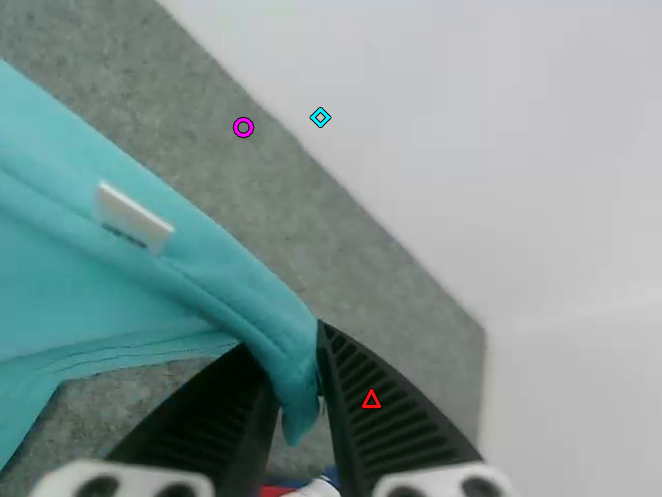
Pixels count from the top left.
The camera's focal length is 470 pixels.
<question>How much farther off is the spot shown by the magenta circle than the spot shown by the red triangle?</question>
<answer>354 millimeters.</answer>
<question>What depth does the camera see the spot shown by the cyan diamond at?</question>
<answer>479 millimeters.</answer>
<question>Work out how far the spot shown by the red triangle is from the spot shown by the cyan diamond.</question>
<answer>416 millimeters.</answer>
